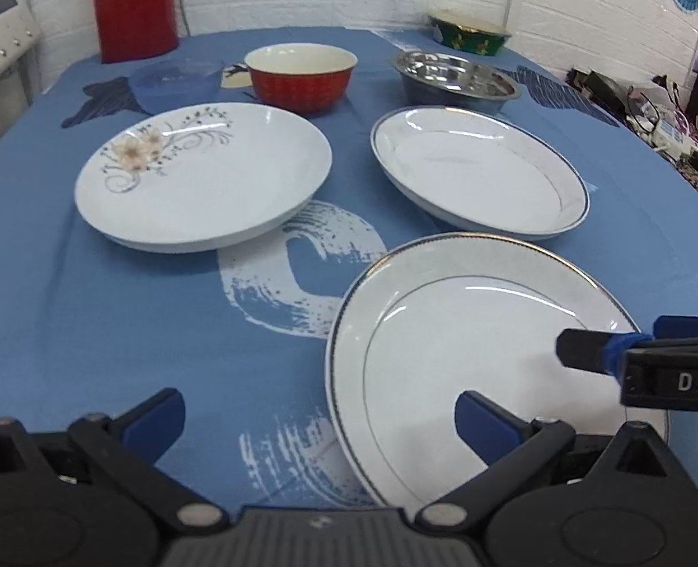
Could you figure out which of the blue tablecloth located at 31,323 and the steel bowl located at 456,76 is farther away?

steel bowl

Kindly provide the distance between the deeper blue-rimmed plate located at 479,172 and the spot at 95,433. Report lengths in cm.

32.8

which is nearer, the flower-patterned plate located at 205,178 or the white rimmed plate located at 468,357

white rimmed plate

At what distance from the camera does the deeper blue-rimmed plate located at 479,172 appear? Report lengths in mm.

331

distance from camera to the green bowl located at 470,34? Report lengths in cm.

62.9

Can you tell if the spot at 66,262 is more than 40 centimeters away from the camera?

no

